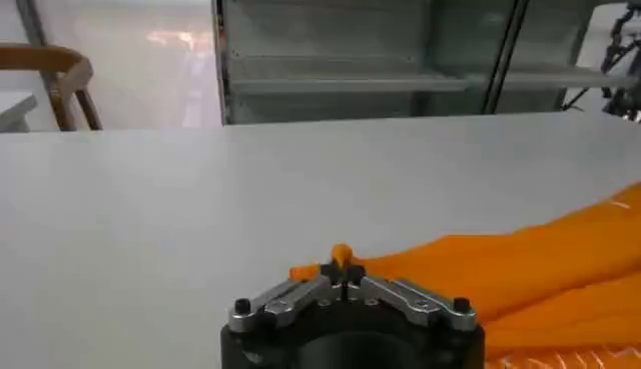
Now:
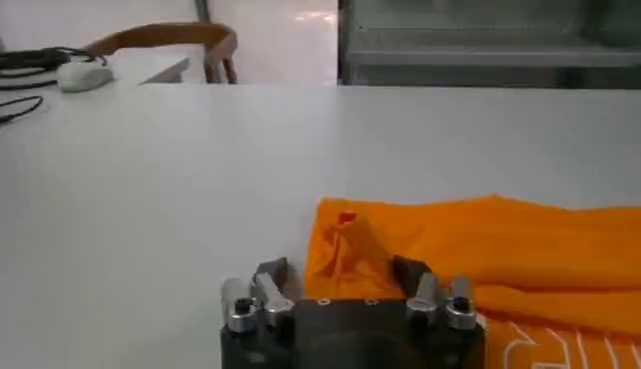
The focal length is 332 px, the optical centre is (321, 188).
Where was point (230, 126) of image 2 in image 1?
[133, 186]
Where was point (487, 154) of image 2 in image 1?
[412, 186]
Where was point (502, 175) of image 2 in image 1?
[432, 206]
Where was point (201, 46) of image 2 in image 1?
[36, 72]
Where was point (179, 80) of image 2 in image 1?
[24, 125]
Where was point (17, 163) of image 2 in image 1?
out of view
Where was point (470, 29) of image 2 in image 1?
[339, 57]
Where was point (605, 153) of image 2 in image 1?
[493, 174]
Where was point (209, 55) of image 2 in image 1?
[56, 86]
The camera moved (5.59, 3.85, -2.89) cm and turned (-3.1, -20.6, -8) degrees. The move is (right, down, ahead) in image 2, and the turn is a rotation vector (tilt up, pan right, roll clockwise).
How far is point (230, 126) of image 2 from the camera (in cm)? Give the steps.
Same point in image 1: (133, 186)
Lens distortion: small
With the camera's turn undone = (133, 186) rotated by (3.1, 20.6, 8) degrees = (271, 154)
Shift in x = 271 - 230 = 41 px
Pixels from centre = 271 - 321 = -50 px
Depth = (focal length × move right - pixels from centre × move ahead) / shift = (332 × 5.59 - (-50) × (-2.89)) / 41 = (1855.88 - 144.5) / 41 = 1711.38 / 41 = 41.7 cm
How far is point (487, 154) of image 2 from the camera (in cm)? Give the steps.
Same point in image 1: (412, 186)
Lens distortion: small
With the camera's turn undone = (412, 186) rotated by (3.1, 20.6, 8) degrees = (562, 190)
Shift in x = 562 - 487 = 75 px
Pixels from centre = 562 - 321 = 241 px
Depth = (focal length × move right - pixels from centre × move ahead) / shift = (332 × 5.59 - 241 × (-2.89)) / 75 = (1855.88 - (-696.49)) / 75 = 2552.37 / 75 = 34.0 cm
